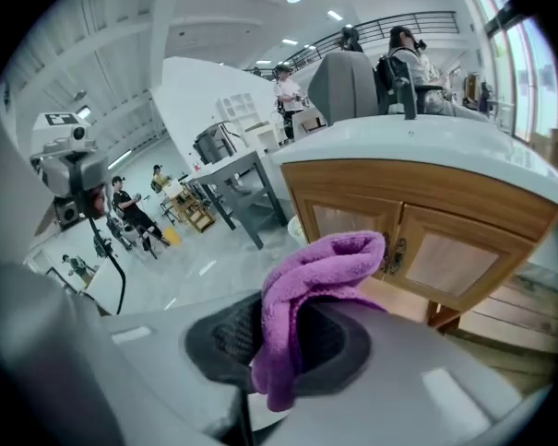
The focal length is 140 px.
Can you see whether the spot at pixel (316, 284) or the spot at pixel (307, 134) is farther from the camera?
spot at pixel (307, 134)

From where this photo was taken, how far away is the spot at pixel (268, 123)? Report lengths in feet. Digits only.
11.8

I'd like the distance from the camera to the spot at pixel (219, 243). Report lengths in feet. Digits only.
5.4

